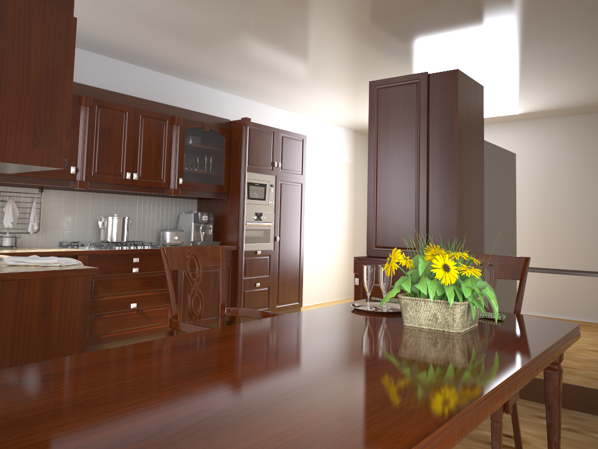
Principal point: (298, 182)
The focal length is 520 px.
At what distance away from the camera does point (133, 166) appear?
414cm

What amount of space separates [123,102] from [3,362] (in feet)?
8.09

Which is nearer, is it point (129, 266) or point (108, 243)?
point (129, 266)

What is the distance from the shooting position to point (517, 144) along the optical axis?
6677mm

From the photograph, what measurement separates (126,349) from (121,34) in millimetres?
3340

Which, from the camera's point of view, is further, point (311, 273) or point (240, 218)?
point (311, 273)

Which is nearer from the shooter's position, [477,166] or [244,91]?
[477,166]

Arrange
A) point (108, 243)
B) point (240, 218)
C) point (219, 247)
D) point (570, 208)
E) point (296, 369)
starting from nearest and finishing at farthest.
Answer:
point (296, 369), point (219, 247), point (108, 243), point (240, 218), point (570, 208)

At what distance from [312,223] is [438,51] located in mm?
3230

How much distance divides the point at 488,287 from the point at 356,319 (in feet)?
1.31

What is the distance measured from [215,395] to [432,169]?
3199 millimetres

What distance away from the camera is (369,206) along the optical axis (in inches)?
161

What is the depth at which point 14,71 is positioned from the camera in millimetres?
2140

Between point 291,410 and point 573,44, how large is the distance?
4.00 meters

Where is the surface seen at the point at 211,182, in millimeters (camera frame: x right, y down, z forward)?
(-818, -4, 4802)

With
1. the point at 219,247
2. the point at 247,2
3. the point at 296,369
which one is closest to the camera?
the point at 296,369

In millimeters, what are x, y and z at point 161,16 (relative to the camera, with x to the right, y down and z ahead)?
(-953, -1152, 3577)

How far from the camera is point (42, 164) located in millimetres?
2221

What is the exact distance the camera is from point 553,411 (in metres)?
1.54

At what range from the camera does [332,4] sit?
3.31 meters

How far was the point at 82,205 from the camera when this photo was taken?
4.28 metres

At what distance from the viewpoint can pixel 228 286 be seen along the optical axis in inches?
188

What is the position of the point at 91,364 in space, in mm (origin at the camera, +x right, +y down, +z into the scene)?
(-404, 353, 1005)
